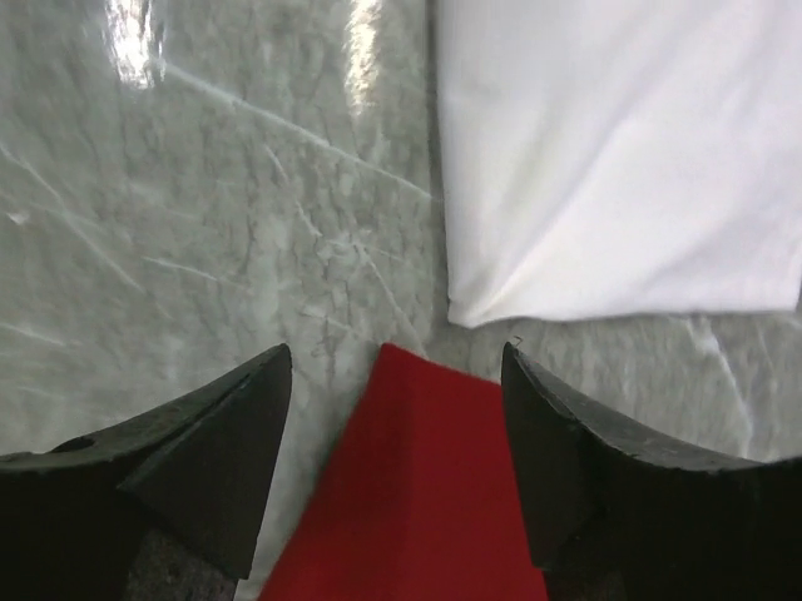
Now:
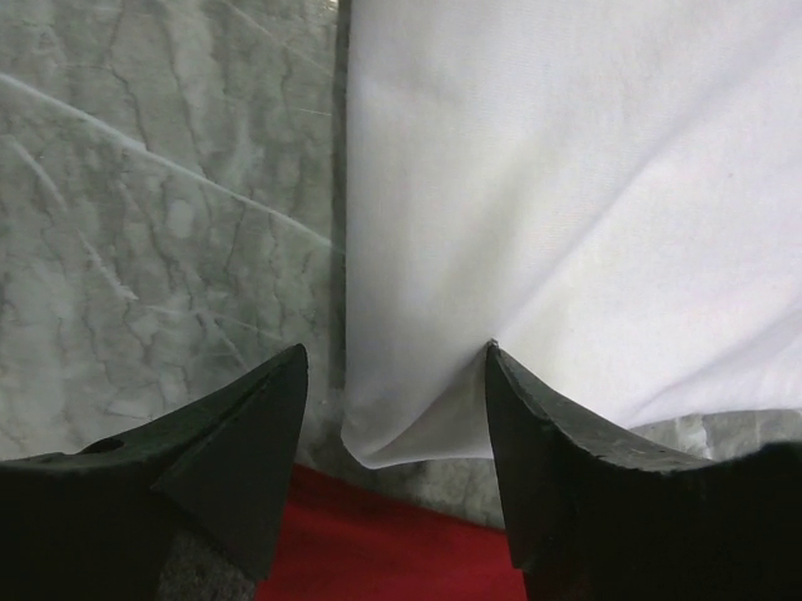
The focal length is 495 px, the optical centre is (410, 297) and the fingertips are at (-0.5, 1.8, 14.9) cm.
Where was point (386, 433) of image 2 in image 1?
[481, 302]
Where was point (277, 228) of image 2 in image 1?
[399, 187]
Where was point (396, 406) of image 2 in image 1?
[485, 284]
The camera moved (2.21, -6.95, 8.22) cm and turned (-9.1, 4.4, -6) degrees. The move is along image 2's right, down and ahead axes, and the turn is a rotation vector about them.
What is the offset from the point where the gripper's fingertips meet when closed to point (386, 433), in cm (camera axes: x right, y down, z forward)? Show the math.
In image 1: (481, 302)
Lens distortion: small
Corrected for the turn = (481, 302) rotated by (9.1, -4.4, 6) degrees = (446, 229)
Parallax in y = 229 - 433 = -204 px
Pixels from centre = 229 - 297 = -68 px
Depth = (focal length × move down - pixels from centre × move ahead) / parallax = (495 × (-6.95) - (-68) × 8.22) / (-204) = (-3440.25 - (-558.96)) / (-204) = -2881.29 / (-204) = 14.1 cm
Right of the camera = (x - centre x) × depth / focal length = (386 - 410) × 14.1 / 495 = -0.7 cm
Down from the camera = (y - centre y) × depth / focal length = (433 - 297) × 14.1 / 495 = 3.9 cm
Offset = (right, down, depth) - fingertips = (-0.7, 3.9, 14.1) - (-0.5, 1.8, 14.9) = (-0.2, 2.1, -0.8) cm
Between the fingers? yes
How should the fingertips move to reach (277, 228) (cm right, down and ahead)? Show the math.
In image 1: (399, 187)
Lens distortion: small
Corrected for the turn = (399, 187) rotated by (9.1, -4.4, 6) degrees = (376, 98)
Parallax in y = 98 - 228 = -130 px
Pixels from centre = 98 - 297 = -199 px
Depth = (focal length × move down - pixels from centre × move ahead) / parallax = (495 × (-6.95) - (-199) × 8.22) / (-130) = (-3440.25 - (-1635.78)) / (-130) = -1804.47 / (-130) = 13.9 cm
Right of the camera = (x - centre x) × depth / focal length = (277 - 410) × 13.9 / 495 = -3.7 cm
Down from the camera = (y - centre y) × depth / focal length = (228 - 297) × 13.9 / 495 = -1.9 cm
Offset = (right, down, depth) - fingertips = (-3.7, -1.9, 13.9) - (-0.5, 1.8, 14.9) = (-3.2, -3.7, -1.0) cm
Between the fingers? no
